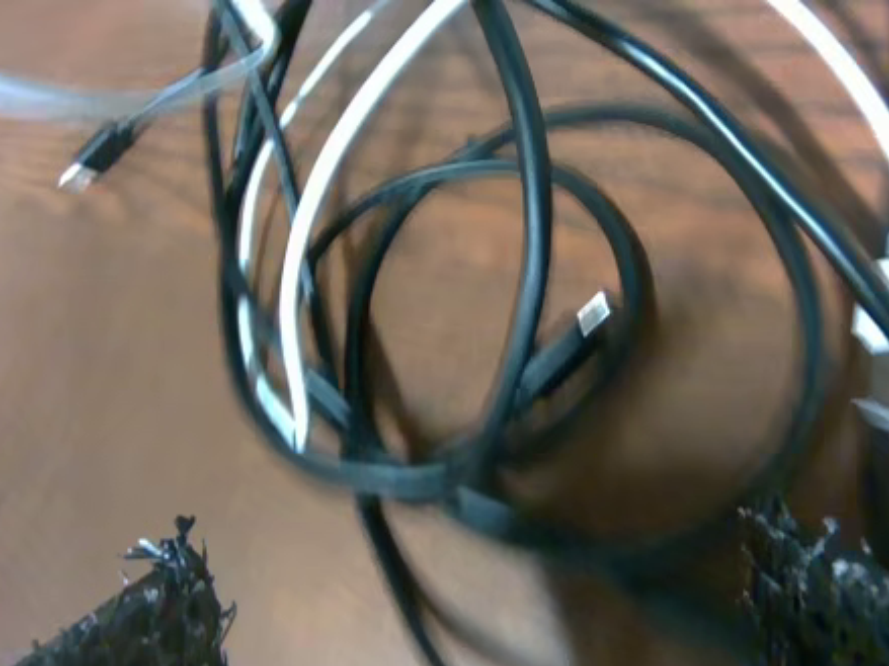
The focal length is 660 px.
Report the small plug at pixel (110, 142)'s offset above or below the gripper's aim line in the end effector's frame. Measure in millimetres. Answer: up 36 mm
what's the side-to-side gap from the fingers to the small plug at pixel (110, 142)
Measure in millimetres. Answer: left 174 mm
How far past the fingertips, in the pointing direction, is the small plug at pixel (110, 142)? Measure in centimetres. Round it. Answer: roughly 26 cm
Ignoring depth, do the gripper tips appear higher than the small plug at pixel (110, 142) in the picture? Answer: no
